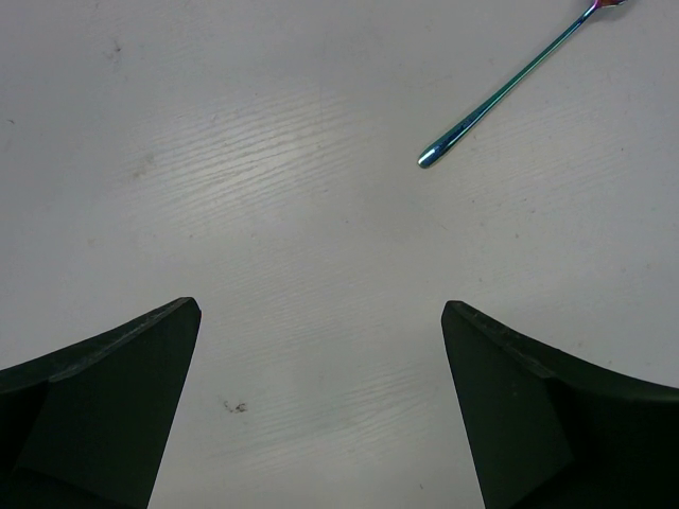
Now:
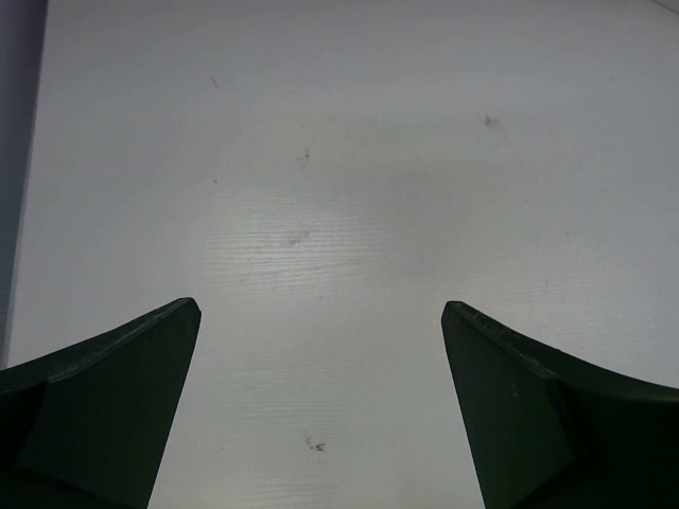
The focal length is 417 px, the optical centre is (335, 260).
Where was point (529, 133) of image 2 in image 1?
out of view
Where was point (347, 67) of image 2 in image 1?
out of view
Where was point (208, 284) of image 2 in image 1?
[52, 258]
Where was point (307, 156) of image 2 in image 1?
[117, 48]
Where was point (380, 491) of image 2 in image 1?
[319, 437]
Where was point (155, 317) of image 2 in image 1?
on the gripper
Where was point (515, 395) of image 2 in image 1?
on the gripper
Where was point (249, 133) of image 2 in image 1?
[29, 34]
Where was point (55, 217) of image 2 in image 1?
out of view
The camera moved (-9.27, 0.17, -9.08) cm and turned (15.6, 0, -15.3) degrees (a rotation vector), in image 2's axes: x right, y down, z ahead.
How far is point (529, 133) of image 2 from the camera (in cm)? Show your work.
Match in image 1: out of view, so can't triangulate
Estimated depth: about 41.9 cm
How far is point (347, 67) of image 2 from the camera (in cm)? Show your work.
Match in image 1: out of view, so can't triangulate
Estimated depth: about 44.3 cm
